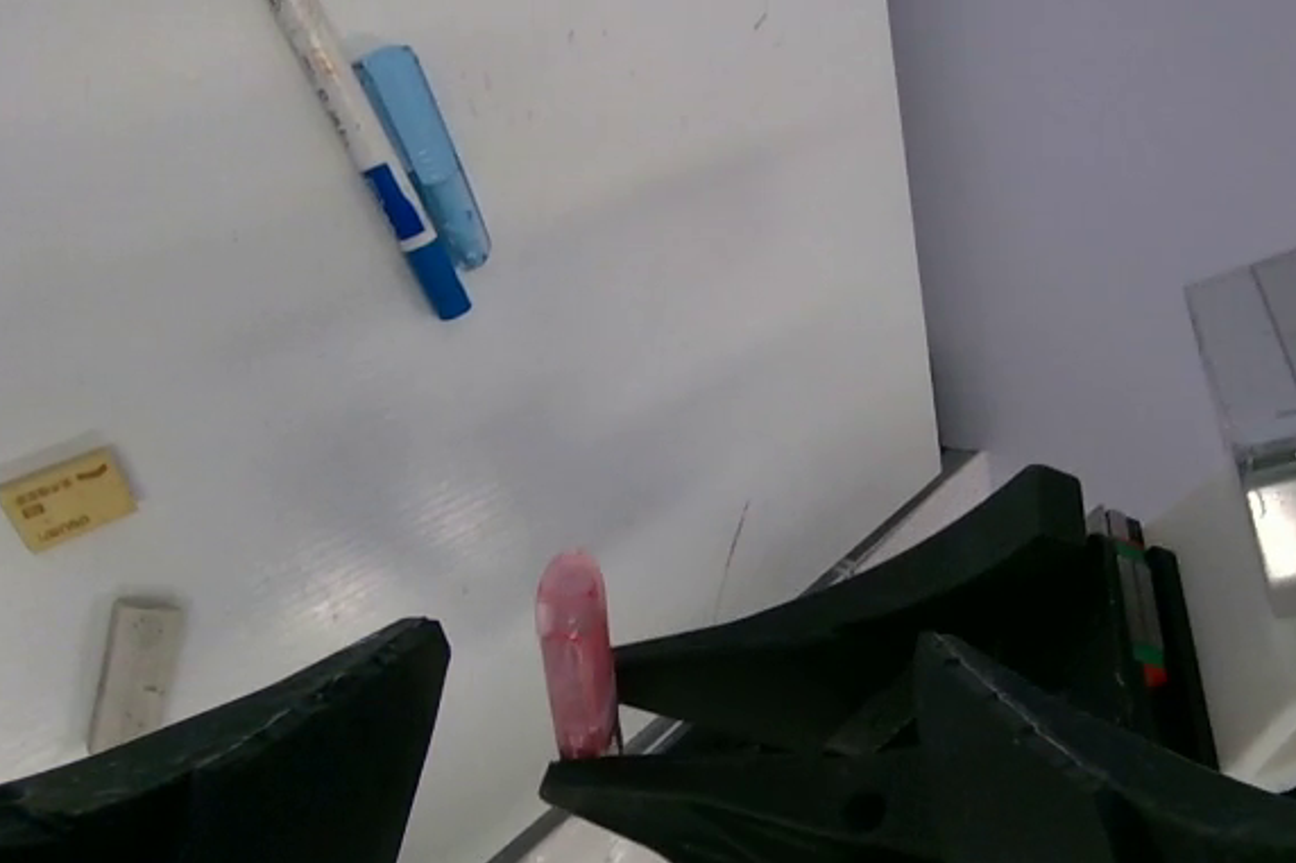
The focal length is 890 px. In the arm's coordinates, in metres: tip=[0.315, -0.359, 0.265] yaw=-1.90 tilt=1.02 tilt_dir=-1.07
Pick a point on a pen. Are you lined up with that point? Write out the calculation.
Pen: pixel (374, 164)
Spot straight below the gripper: (181, 494)
Offset right in the image ≈ 0.072 m
Offset up in the image ≈ 0.118 m
Image right, in the arm's axes = (cos(yaw), sin(yaw)) = (cos(-1.90), sin(-1.90)) = (-0.323, -0.946)
Image up, in the arm's axes = (-sin(yaw), cos(yaw)) = (0.946, -0.323)
Move = offset right × image right + offset up × image up = 0.072 × (-0.323, -0.946) + 0.118 × (0.946, -0.323) = (0.088, -0.106) m
New position = tip + move = (0.315, -0.359) + (0.088, -0.106) = (0.403, -0.465) m
Distance to move = √(0.088² + (-0.106)²) = 0.138 m
Lined up (within 0.02 m)? 0.138 ≥ 0.02, so no
